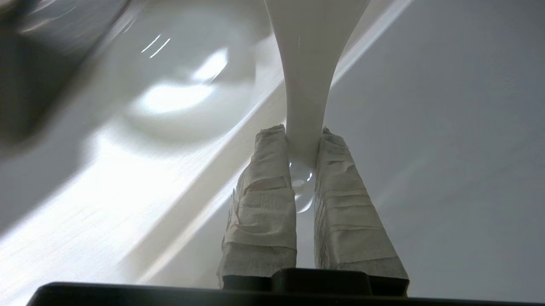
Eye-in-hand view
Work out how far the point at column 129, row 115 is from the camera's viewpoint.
I'd estimate 251 millimetres.

